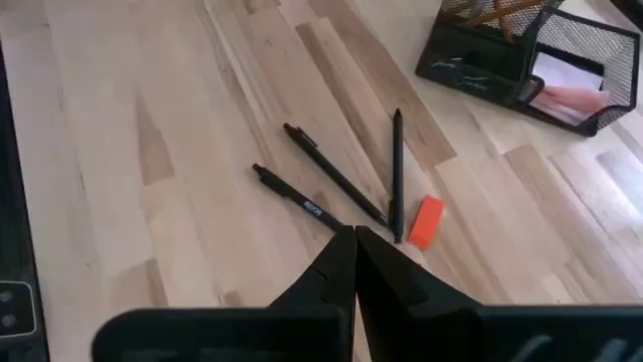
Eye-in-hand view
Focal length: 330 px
From this vantage point, how far off is the point at 257,225 (mm)? A rough figure will do. Format: JSON
=> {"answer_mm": 299}
Is the point at 58,149 or is the point at 166,300 the farther one from the camera? Format: JSON
=> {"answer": "point at 58,149"}
what is distance of the point at 383,229 to the camera
Answer in mm. A rough figure will do. Format: JSON
=> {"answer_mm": 303}
Could you estimate how far the point at 464,166 is from the camera (mm)? A rough figure will do. Format: JSON
=> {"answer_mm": 332}
Say whether the point at 259,197 is located less than 100 millimeters from the camera that shot this. Format: JSON
=> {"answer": false}
What's the distance to the point at 140,116 from the camera position (mm)? A rough figure will do. Format: JSON
=> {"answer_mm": 336}
